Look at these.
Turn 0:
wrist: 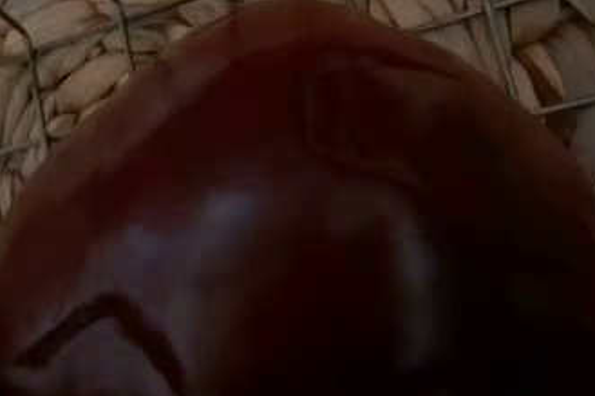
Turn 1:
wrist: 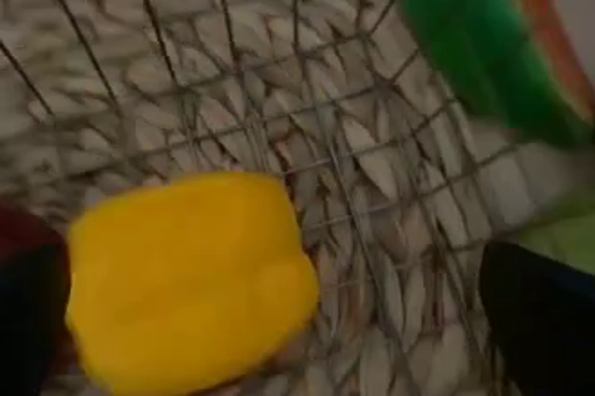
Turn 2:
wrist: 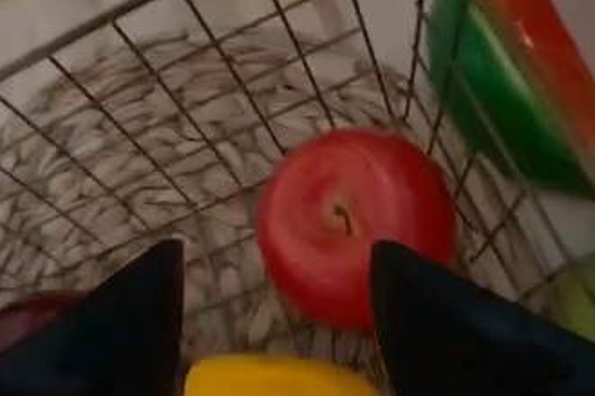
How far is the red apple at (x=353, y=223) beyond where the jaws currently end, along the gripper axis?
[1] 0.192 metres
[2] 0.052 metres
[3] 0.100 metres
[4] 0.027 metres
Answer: 3
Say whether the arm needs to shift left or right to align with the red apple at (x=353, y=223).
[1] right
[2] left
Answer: 1
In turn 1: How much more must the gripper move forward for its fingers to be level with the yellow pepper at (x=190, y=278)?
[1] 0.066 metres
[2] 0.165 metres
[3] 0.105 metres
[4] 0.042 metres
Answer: 1
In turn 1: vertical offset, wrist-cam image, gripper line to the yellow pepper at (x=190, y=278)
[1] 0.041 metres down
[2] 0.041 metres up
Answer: 1
